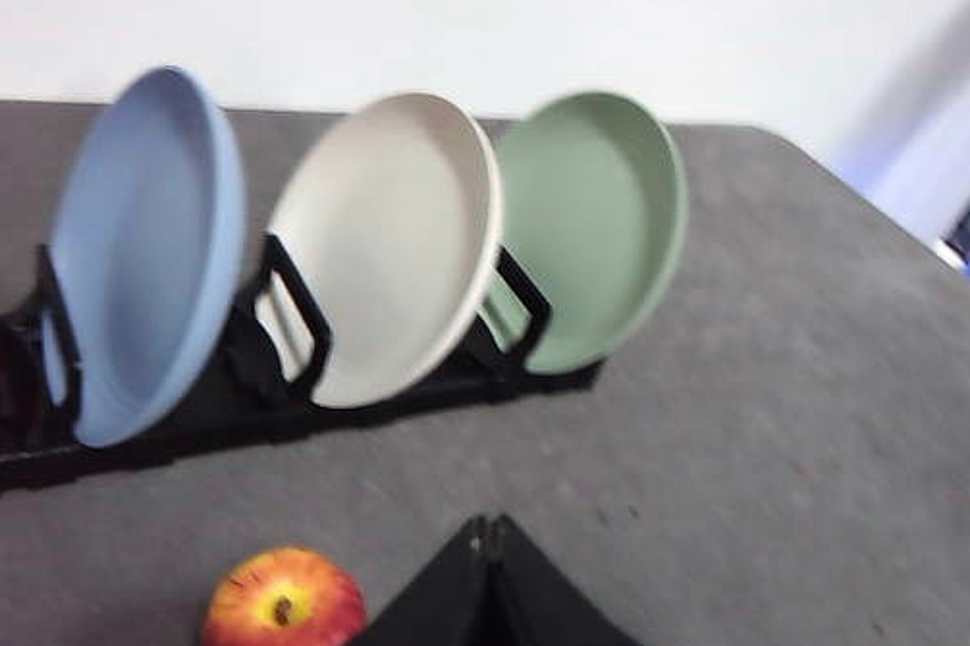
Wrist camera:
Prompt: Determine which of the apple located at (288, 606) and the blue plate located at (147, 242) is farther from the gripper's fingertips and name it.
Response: The blue plate.

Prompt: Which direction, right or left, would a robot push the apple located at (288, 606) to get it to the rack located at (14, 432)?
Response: Left.

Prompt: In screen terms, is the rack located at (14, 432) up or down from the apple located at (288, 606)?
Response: Up.

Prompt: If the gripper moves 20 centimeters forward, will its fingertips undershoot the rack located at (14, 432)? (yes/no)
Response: Yes.

